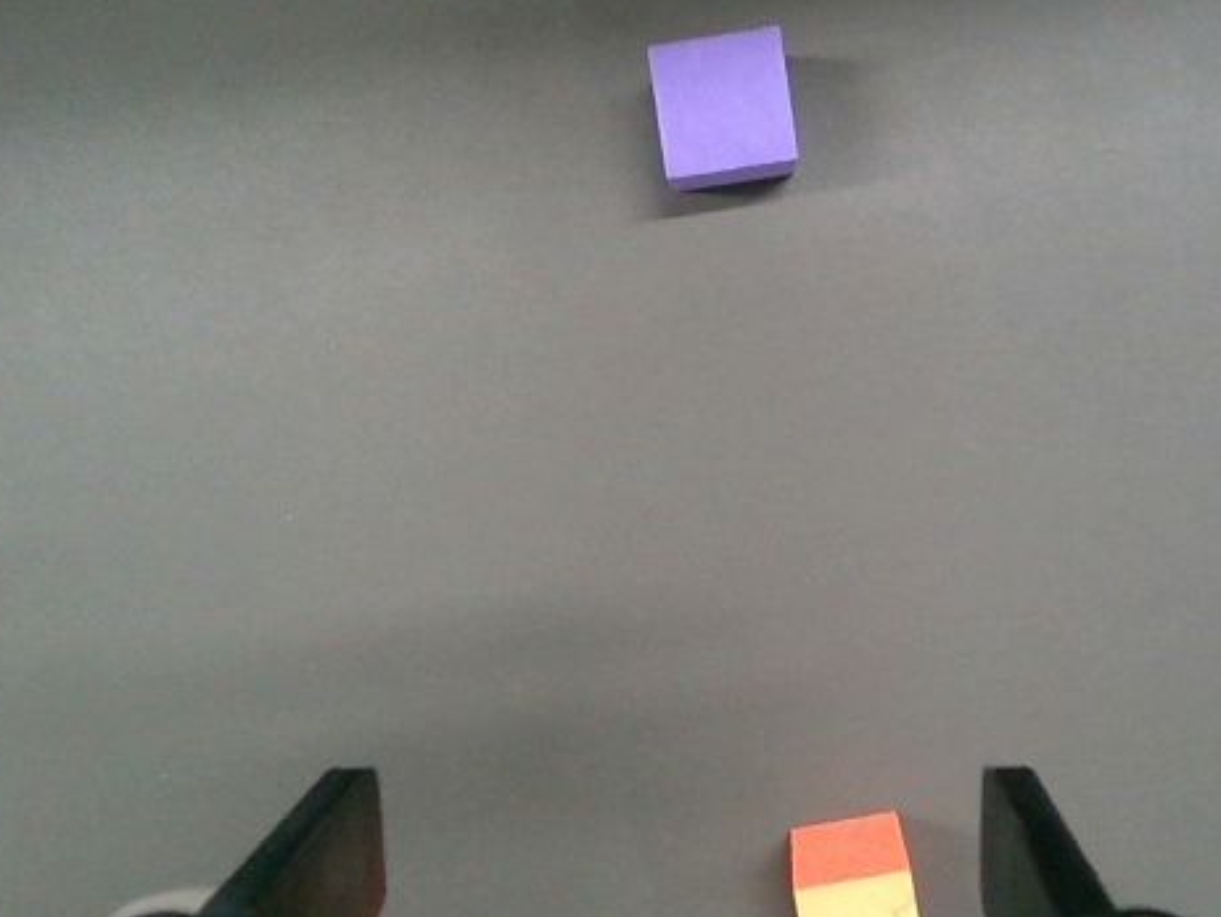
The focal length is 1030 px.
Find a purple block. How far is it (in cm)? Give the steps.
Location: (717, 88)
Edge pixels: (713, 37), (735, 184)
Size in pixels = sqrt((735 - 713)^2 + (184 - 37)^2) = 149 px
Real size ≈ 6.5 cm
Depth = focal length * real size / size in pixels = 1030 * 6.5 / 149 = 44.9 cm
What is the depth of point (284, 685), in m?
0.572
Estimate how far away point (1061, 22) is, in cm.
50.9
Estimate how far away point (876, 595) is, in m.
0.553
